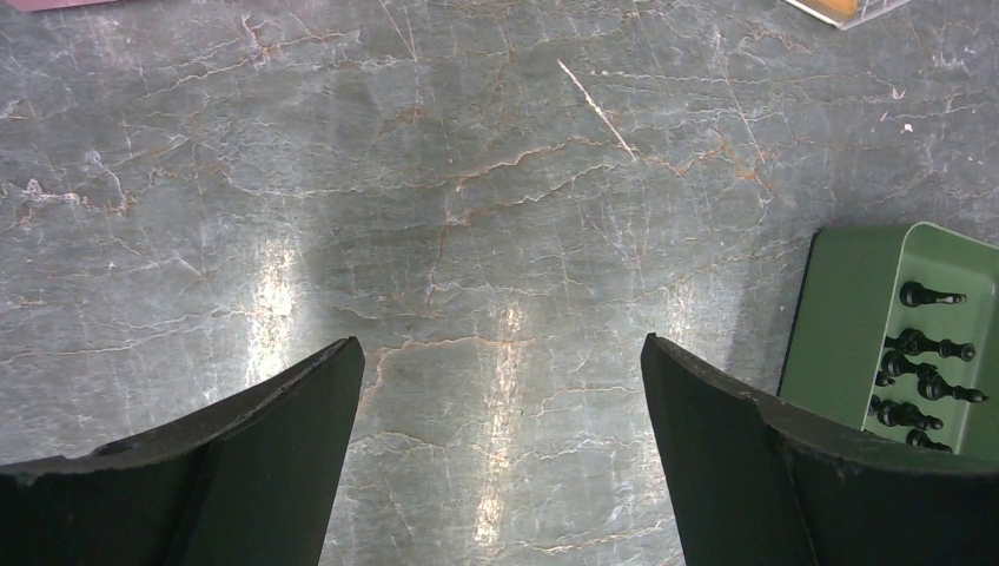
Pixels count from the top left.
Distance-wise, which is closer to the fingertips: the black pawn at pixel (917, 295) or the green tray at pixel (865, 260)?
a. the black pawn b. the green tray
b
What's the horizontal offset of the small pawn at pixel (934, 388) from the tool tip in this view?
a. right by 303mm b. left by 303mm
a
Compute the depth of the small pawn at pixel (934, 388) in camera coordinates.
a. 633mm b. 355mm c. 199mm d. 1130mm
b
